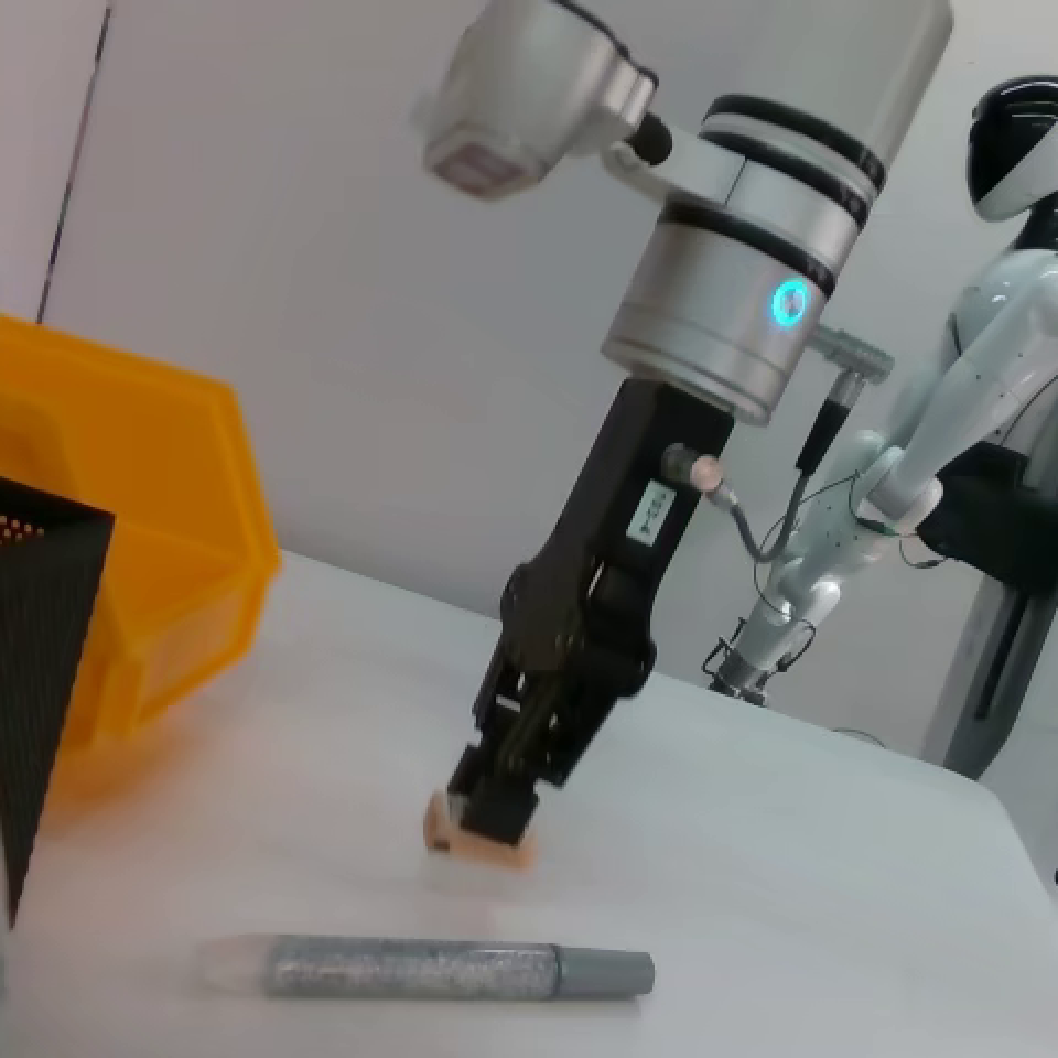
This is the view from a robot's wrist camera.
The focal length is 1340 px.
Q: For the glue stick at [439, 966] and the small tan eraser at [481, 847], which is farther from the camera?
A: I'd go with the small tan eraser.
Q: What would the glue stick at [439, 966] measure tip to tip?
A: Roughly 12.8 centimetres.
Q: Any idea how far the small tan eraser at [481, 847] is from the glue stick at [439, 966]?
A: Best guess: 7.5 centimetres.
